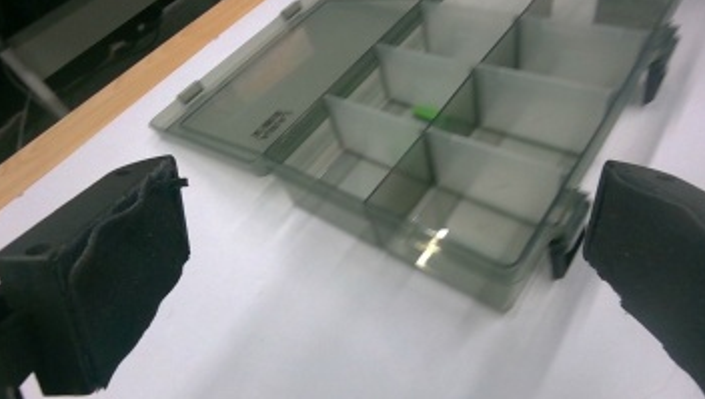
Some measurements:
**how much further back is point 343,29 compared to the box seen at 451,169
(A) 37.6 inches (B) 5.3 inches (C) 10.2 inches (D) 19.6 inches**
(B)

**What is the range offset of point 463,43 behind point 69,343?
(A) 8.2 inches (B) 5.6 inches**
(A)

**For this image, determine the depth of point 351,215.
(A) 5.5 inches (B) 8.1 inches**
(B)

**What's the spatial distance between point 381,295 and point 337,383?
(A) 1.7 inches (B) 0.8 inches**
(A)

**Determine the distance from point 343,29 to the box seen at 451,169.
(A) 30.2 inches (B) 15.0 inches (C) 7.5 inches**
(C)

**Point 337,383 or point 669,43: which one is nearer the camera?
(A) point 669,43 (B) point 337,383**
(B)

